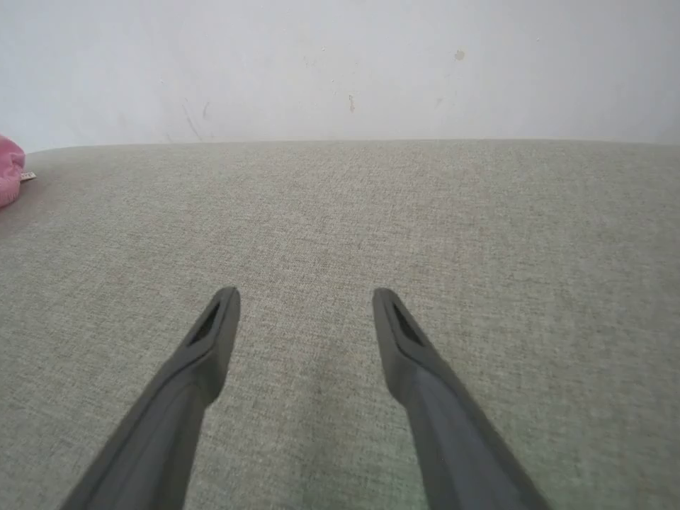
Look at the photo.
The distance between the lens and the pale wall @ (310, 64) is 42.8 centimetres.
Depth-wise, the spot at pixel (596, 369) exceeds the spot at pixel (193, 418) by 5.5 centimetres.
The spot at pixel (563, 182) appears at a camera distance of 22.3 centimetres.
The camera sees the small white tag @ (27, 176) at a depth of 32.5 centimetres.
The camera is separated from the spot at pixel (129, 397) by 12.5 centimetres.
The small white tag @ (27, 176) and the spot at pixel (129, 397) sit about 34.1 centimetres from each other.
